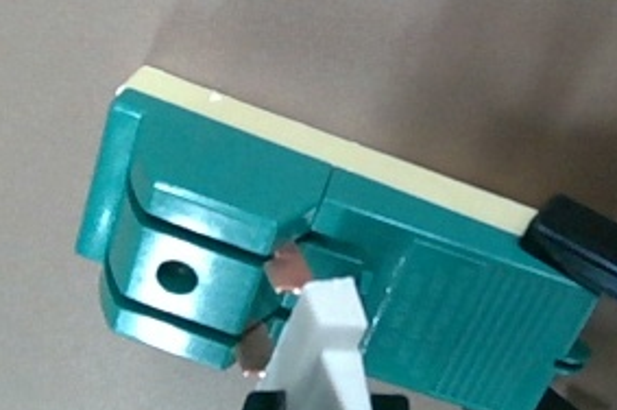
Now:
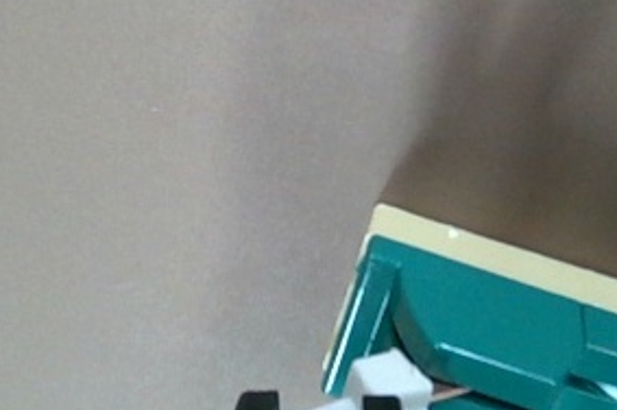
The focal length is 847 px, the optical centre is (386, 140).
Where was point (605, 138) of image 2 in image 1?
[365, 4]
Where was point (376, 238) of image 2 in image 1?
[128, 91]
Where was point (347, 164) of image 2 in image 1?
[113, 25]
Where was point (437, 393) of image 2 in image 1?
[162, 234]
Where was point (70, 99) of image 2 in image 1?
out of view
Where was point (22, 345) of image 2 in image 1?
out of view
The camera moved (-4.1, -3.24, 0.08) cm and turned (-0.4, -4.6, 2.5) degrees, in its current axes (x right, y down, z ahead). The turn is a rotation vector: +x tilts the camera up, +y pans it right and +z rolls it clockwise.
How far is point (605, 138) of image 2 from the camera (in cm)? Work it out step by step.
In image 1: (365, 4)
Lens distortion: small
Without the rotation = (365, 4) rotated by (0.4, 4.6, -2.5) degrees = (427, -3)
Parallax in x = 427 − 605 = -178 px
Pixels from centre = 427 − 386 = 41 px
Depth = (focal length × move right − pixels from centre × move ahead) ÷ parallax = (847 × (-4.1) − 41 × 0.08) ÷ (-178) = (-3472.7 − 3.28) ÷ (-178) = -3475.98 ÷ (-178) = 19.5 cm
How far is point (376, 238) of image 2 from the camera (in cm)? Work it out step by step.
In image 1: (128, 91)
Lens distortion: small
Without the rotation = (128, 91) rotated by (0.4, 4.6, -2.5) degrees = (199, 96)
Parallax in x = 199 − 376 = -177 px
Pixels from centre = 199 − 386 = -187 px
Depth = (focal length × move right − pixels from centre × move ahead) ÷ parallax = (847 × (-4.1) − (-187) × 0.08) ÷ (-177) = (-3472.7 − (-14.96)) ÷ (-177) = -3457.74 ÷ (-177) = 19.5 cm
